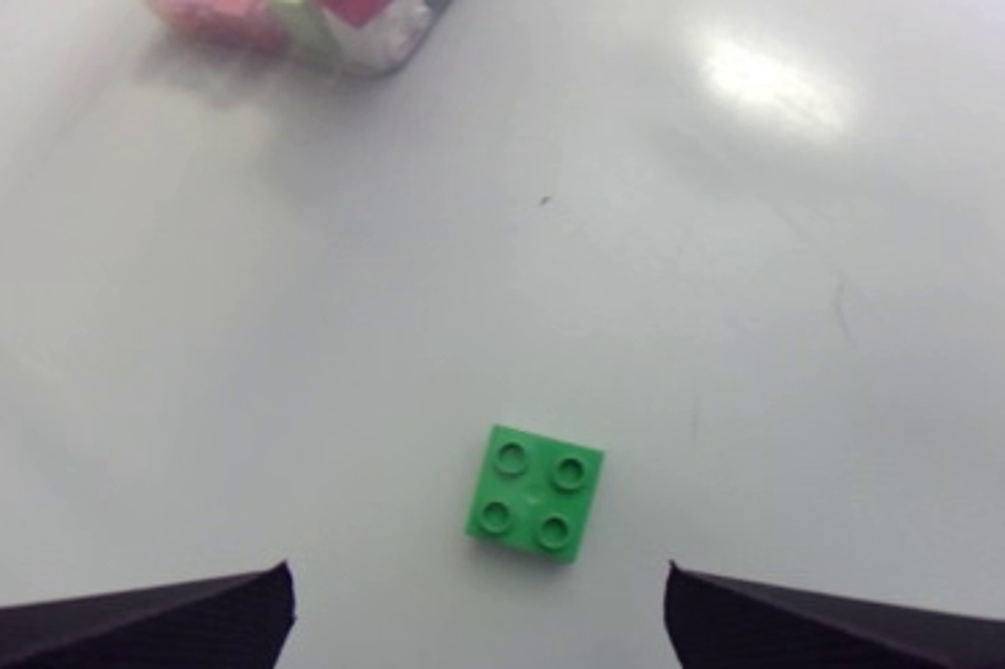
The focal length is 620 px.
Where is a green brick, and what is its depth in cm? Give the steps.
Location: (539, 492)
Opposite edges: (518, 549), (549, 438)
Size in the image = √((549 - 518)² + (549 - 438)²) = 115 px
Physical size ≈ 3.1 cm
Distance = focal length × physical size / size in the image = 620 × 3.1 / 115 = 16.7 cm
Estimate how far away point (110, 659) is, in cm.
6.1
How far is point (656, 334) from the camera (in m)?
0.18
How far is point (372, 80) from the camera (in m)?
0.21
